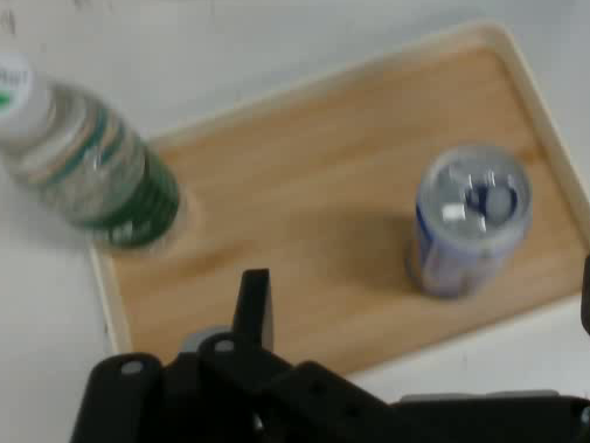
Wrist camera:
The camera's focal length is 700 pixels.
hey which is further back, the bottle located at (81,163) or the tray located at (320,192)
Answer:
The tray
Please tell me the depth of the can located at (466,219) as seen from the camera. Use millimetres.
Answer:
315 millimetres
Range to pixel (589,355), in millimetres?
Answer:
402 millimetres
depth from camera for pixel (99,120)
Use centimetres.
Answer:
33.6 centimetres
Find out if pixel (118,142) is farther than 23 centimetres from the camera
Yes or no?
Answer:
Yes
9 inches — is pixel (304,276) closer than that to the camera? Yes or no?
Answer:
No
